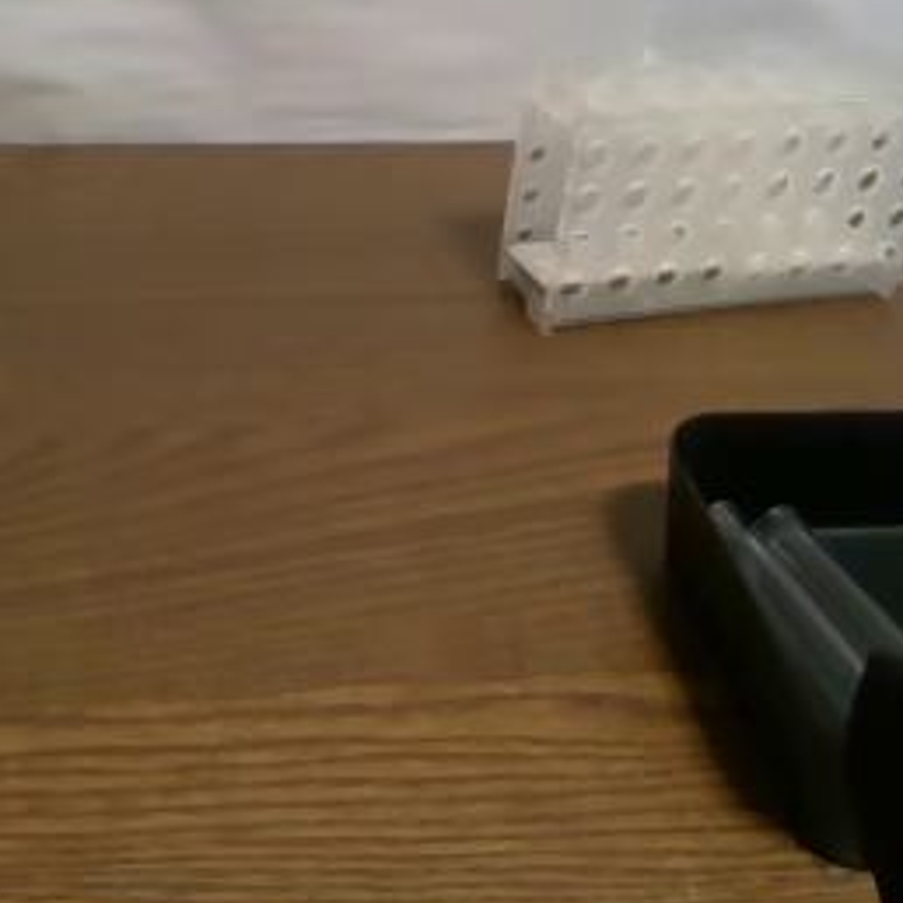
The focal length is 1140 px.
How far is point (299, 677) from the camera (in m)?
0.314
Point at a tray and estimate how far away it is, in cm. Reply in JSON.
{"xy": [726, 607], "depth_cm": 30.9}
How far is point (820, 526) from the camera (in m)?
0.366
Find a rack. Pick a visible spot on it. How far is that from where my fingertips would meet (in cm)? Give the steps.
Where the fingertips would meet: pixel (289, 715), depth ≈ 9.7 cm
Rack: pixel (722, 194), depth ≈ 45.9 cm
Forward = object depth − fingertip depth = 45.9 − 9.7 = 36.2 cm
Right of the fingertips ≈ 17.6 cm
Down from the fingertips ≈ -7.8 cm
Total distance = √(forward² + right² + down²) = √(36.2² + 17.6² + (-7.8)²) = 41.0 cm
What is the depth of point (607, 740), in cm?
29.9
